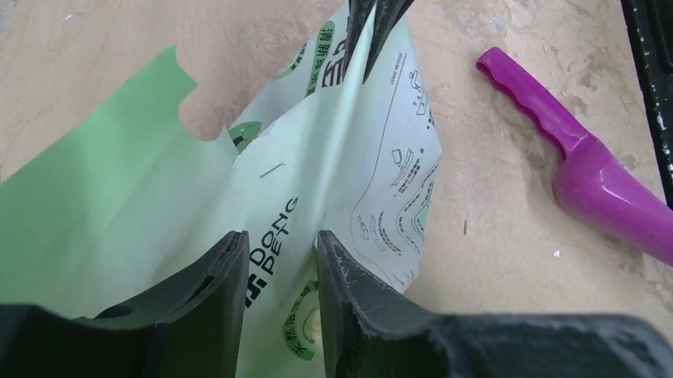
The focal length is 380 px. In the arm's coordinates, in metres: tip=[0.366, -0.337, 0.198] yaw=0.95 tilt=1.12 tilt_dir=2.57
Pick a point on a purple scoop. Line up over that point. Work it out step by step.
Purple scoop: at (601, 192)
Spot straight below the gripper: (282, 241)
Offset right in the picture: about 0.218 m
Offset up in the picture: about 0.050 m
Picture right, in the arm's axes = (cos(yaw), sin(yaw)) = (cos(0.95), sin(0.95)) = (0.582, 0.813)
Picture up, in the arm's axes = (-sin(yaw), cos(yaw)) = (-0.813, 0.582)
Move = offset right * picture right + offset up * picture up = 0.218 * (0.582, 0.813) + 0.050 * (-0.813, 0.582) = (0.086, 0.206) m
New position = tip + move = (0.366, -0.337) + (0.086, 0.206) = (0.452, -0.131) m
Length of the move = sqrt(0.086^2 + 0.206^2) = 0.223 m
Lined up to begin with (within 0.02 m)? 0.223 >= 0.02, so no
